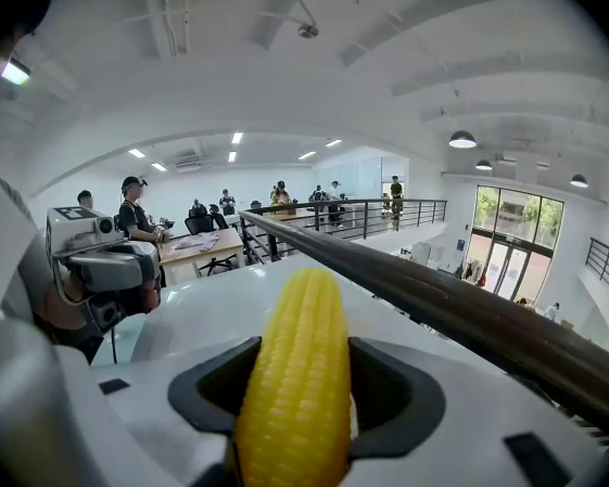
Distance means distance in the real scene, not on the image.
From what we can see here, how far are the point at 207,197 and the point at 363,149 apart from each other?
5.826 m

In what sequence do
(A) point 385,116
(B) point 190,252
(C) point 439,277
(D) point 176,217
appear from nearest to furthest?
(C) point 439,277 < (B) point 190,252 < (A) point 385,116 < (D) point 176,217

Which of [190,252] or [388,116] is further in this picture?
[388,116]

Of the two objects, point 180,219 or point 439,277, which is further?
point 180,219

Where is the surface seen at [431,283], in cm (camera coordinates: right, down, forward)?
(19.3, 5.9, 20.7)

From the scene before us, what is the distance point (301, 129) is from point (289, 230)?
2.396 m

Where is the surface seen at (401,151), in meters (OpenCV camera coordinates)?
(2.322, -2.266, 3.367)

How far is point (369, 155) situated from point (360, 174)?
0.673 meters

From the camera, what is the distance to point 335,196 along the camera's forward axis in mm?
5613

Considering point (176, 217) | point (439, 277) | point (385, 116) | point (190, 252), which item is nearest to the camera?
point (439, 277)

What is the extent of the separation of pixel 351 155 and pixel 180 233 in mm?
6938

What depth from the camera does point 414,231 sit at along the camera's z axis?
429.0cm

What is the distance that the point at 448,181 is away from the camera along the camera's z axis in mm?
5033

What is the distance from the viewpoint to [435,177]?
4.710 meters

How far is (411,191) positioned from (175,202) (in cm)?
802.6

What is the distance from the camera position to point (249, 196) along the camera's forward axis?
6223 mm

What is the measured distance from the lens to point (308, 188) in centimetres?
688.5

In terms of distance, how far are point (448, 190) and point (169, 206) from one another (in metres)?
10.750

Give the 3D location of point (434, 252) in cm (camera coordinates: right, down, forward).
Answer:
(572.0, 31.6, 606.2)

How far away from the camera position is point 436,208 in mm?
5153

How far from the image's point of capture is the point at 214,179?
554.7cm

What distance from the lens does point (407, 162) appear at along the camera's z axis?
3.920 meters

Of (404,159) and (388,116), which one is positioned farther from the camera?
(404,159)
